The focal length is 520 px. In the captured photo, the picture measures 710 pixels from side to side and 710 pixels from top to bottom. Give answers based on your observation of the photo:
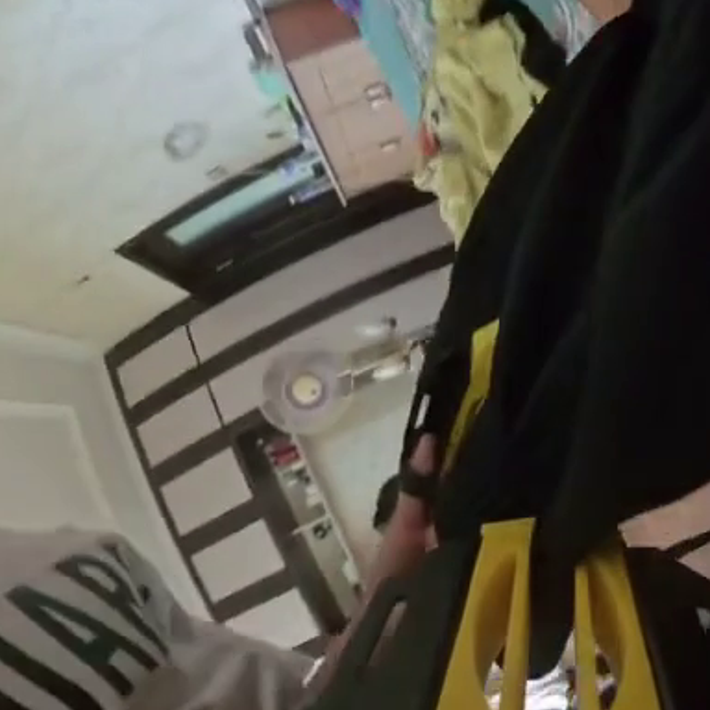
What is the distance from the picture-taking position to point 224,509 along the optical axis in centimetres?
455.1

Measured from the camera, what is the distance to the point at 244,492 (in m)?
4.526

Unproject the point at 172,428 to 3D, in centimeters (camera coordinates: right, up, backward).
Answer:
(-164.7, -55.7, -473.8)

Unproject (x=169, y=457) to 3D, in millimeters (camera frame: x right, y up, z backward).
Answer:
(-1702, -811, -4717)

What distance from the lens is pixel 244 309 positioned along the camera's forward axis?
15.394 feet

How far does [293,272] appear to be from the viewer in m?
4.628

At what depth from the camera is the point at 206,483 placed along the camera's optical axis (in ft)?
15.126

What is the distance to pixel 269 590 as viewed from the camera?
4.380m

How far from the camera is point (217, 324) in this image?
4.744m

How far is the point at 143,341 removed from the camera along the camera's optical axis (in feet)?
16.138

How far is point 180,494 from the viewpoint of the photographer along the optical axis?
465.5 cm
